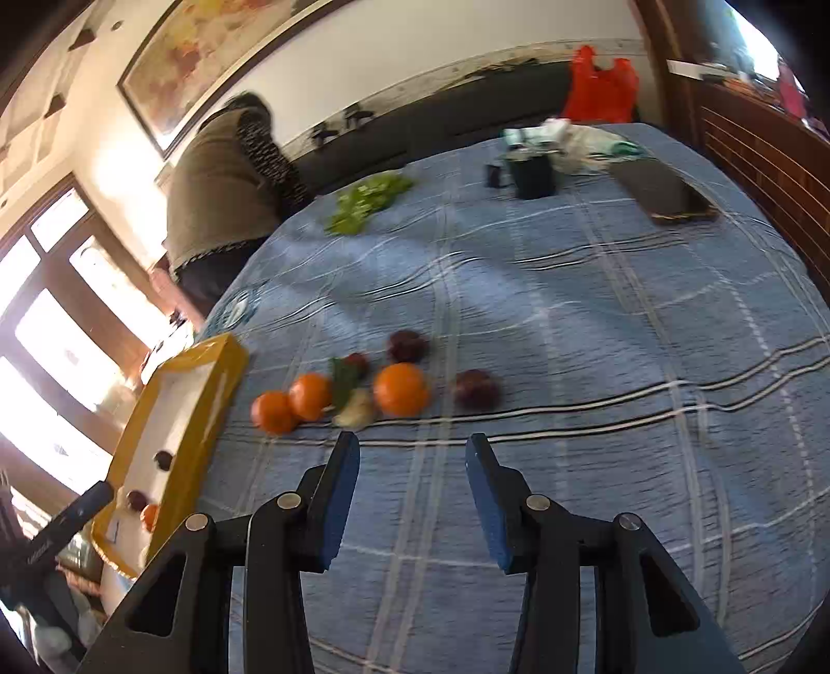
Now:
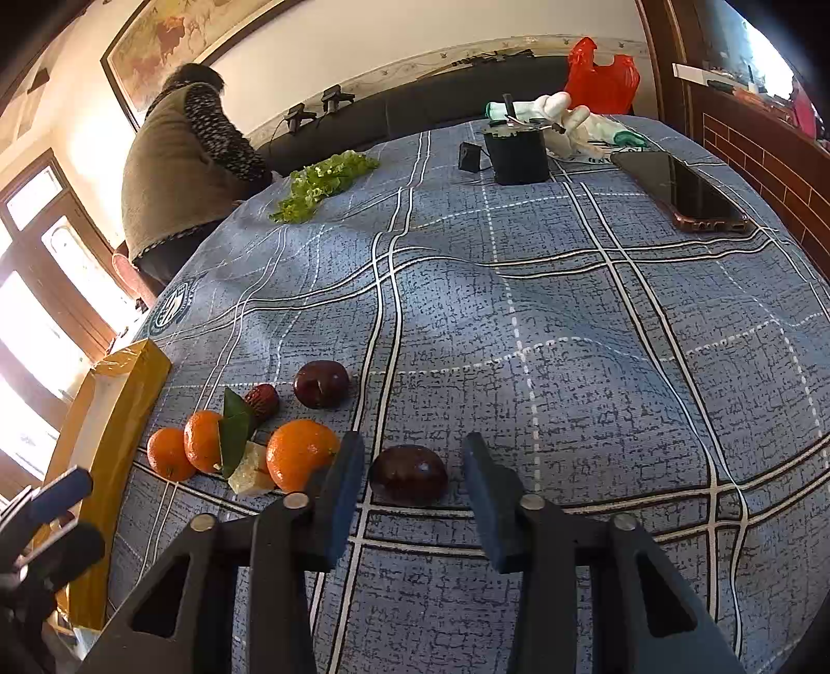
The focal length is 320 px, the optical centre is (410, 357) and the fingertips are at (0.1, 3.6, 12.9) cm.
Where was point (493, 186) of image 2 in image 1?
[514, 201]
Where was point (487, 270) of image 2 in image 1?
[515, 265]
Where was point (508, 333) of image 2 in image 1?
[532, 303]
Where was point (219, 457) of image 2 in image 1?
[330, 401]
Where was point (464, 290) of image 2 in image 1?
[500, 278]
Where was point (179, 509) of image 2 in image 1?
[279, 458]
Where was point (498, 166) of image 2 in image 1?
[517, 185]
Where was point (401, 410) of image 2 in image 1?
[465, 357]
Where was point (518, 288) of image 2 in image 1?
[537, 275]
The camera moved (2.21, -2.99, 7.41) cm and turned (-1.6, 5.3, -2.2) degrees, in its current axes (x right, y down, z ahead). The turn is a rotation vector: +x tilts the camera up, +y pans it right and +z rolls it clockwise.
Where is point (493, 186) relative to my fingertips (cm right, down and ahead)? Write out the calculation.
Match in image 1: (514, 201)
Lens distortion: too large to triangulate
Depth ≈ 24.1 cm
Right of the camera ≈ 7.2 cm
Down from the camera ≈ -14.8 cm
From the fingertips = (right, down, depth) - fingertips = (7.2, -14.8, 24.1) - (0.1, 3.6, 12.9) = (7.1, -18.4, 11.2) cm
Between the fingers? no
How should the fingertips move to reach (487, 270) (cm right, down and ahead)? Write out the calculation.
Match in image 1: (515, 265)
Lens distortion: small
Without the rotation = (515, 265) rotated by (1.6, -5.3, 2.2) degrees = (487, 261)
Disparity in y = 261 - 270 = -9 px, too small to triangulate
Depth ≈ 17.1 cm
Right of the camera ≈ 4.3 cm
Down from the camera ≈ -4.9 cm
From the fingertips = (right, down, depth) - fingertips = (4.3, -4.9, 17.1) - (0.1, 3.6, 12.9) = (4.2, -8.5, 4.2) cm
Between the fingers? no
